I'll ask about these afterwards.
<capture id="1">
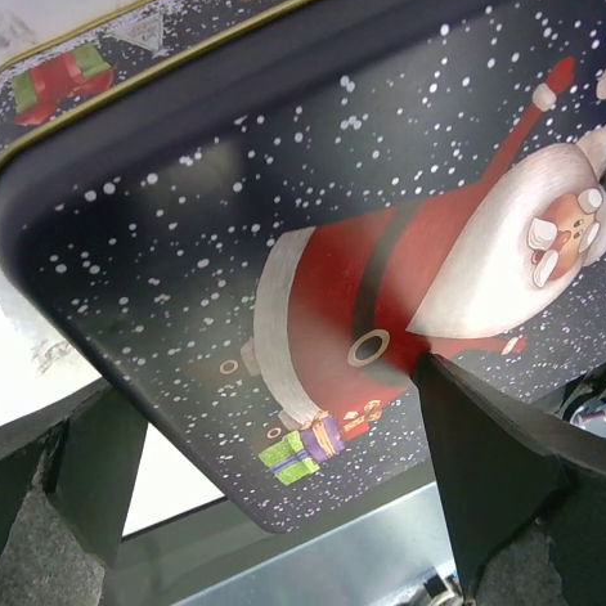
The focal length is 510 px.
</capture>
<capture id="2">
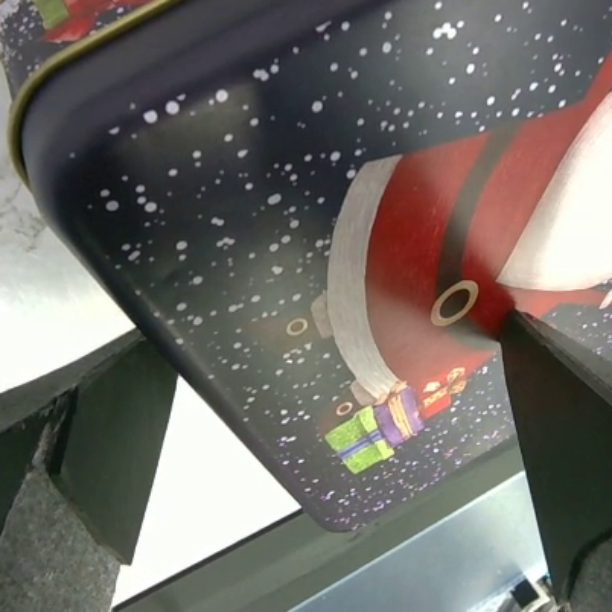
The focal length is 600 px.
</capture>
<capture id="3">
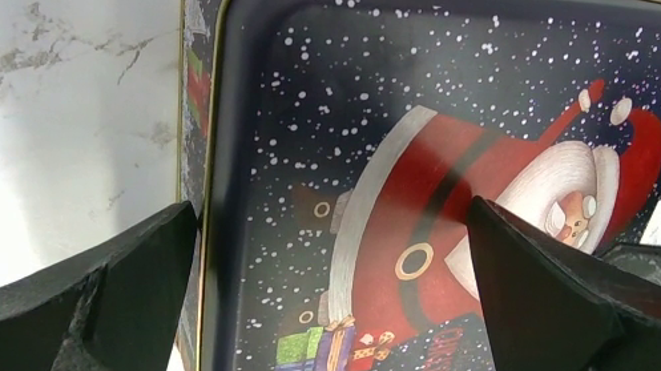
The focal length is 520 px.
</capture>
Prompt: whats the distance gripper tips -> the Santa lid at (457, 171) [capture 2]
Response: 6.0 centimetres

